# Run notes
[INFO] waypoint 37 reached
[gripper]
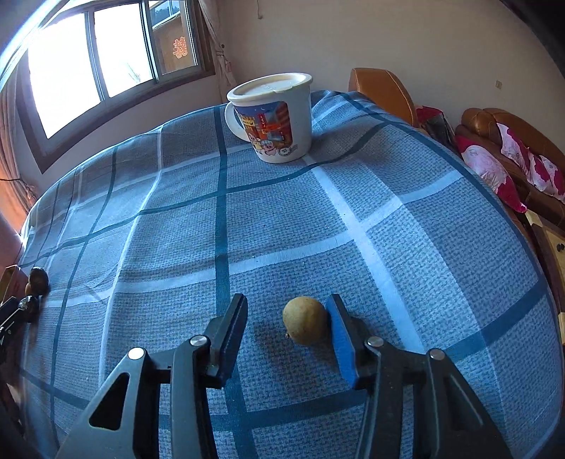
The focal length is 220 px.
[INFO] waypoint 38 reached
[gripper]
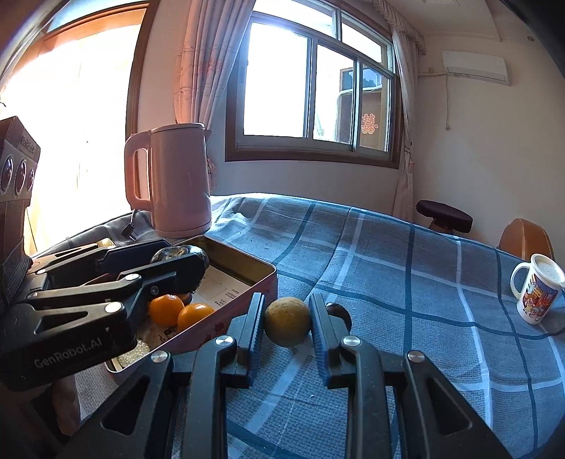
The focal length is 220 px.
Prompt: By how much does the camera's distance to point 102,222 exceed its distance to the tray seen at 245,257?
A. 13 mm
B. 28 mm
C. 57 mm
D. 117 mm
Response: D

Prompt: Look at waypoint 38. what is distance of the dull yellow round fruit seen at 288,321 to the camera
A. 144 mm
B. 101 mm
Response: B

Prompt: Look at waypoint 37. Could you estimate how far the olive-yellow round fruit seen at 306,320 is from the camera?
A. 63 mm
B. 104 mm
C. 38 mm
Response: B

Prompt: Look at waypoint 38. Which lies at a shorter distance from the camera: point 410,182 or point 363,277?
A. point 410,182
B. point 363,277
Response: B

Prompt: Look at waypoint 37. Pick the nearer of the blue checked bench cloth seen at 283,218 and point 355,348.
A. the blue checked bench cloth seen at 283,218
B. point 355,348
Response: B

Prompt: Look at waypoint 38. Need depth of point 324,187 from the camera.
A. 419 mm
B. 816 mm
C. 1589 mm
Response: C

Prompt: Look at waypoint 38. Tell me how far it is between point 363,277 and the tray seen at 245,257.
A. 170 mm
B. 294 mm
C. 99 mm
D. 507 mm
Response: A

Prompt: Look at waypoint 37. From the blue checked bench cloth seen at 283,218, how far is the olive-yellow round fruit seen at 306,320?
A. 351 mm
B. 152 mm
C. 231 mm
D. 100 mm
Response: D

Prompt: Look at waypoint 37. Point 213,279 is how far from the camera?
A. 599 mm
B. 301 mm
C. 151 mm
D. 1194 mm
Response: C

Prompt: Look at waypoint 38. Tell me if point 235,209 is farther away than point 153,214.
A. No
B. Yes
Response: B

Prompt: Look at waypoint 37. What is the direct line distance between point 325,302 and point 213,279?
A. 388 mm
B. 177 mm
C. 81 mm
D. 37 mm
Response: C

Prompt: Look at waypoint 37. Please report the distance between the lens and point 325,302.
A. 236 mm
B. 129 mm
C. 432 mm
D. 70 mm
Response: B

